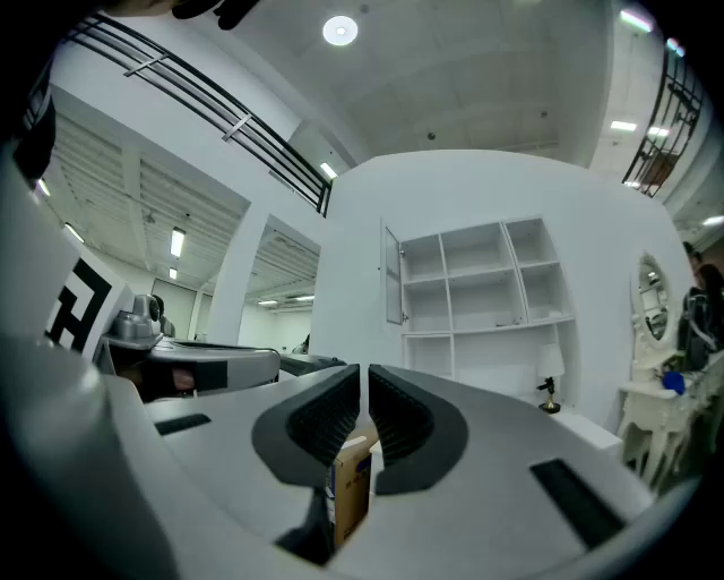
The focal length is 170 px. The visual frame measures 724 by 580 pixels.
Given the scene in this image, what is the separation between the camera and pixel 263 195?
5.015 feet

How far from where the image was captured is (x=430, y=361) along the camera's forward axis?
3.538ft

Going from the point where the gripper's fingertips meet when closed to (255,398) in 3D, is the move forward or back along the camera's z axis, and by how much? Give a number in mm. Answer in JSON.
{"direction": "back", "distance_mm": 45}

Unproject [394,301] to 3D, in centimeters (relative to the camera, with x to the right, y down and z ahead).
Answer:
(16.5, 10.6, 92.8)

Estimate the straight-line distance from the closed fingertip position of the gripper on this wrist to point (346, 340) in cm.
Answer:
150.6

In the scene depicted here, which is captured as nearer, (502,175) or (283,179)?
(502,175)

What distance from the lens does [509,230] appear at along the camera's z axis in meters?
0.888

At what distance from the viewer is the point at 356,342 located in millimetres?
1465

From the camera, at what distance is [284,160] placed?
2.171 meters

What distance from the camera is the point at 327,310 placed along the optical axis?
69.69 inches

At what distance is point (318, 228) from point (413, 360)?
76.13 inches

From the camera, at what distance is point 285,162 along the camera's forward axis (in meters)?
2.193

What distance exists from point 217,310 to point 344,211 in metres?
1.844

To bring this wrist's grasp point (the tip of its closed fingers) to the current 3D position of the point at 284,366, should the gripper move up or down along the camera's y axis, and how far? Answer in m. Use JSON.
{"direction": "down", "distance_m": 0.465}

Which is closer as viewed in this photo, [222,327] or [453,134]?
[222,327]

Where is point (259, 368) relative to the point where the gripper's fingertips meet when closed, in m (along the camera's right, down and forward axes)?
(-0.075, 0.014, 0.007)

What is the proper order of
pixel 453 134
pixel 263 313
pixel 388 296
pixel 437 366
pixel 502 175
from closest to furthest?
1. pixel 388 296
2. pixel 437 366
3. pixel 502 175
4. pixel 453 134
5. pixel 263 313

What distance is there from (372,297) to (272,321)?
21.901 feet

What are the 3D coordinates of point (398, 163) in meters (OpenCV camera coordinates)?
(0.454, -1.567, 1.969)

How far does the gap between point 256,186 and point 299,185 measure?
1.029 metres

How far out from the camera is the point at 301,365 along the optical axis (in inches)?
37.14

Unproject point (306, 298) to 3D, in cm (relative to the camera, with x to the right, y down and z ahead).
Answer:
(-171.6, 46.6, 487.0)

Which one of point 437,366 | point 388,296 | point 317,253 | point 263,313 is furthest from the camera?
point 263,313

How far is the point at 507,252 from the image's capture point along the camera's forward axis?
84.0 centimetres

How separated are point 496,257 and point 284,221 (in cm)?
202.8

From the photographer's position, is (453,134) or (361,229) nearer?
(361,229)

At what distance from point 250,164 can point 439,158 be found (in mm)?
2121
